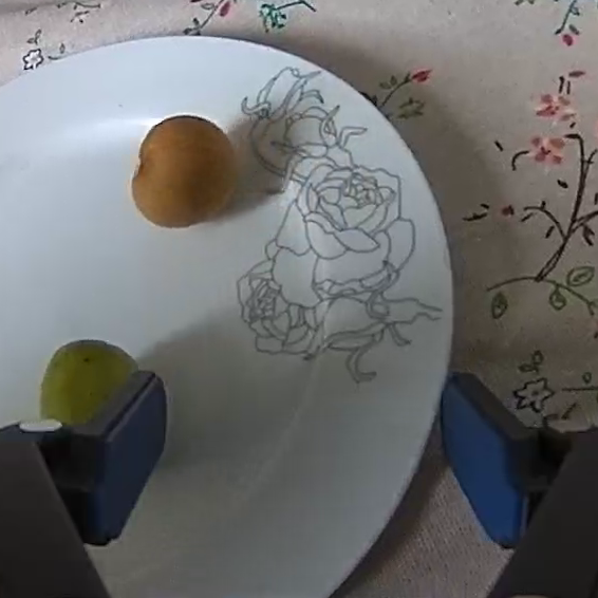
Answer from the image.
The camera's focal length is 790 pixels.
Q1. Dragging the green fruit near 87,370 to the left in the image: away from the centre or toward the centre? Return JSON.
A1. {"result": "away from the centre"}

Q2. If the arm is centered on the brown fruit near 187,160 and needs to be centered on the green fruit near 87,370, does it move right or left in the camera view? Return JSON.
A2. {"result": "left"}

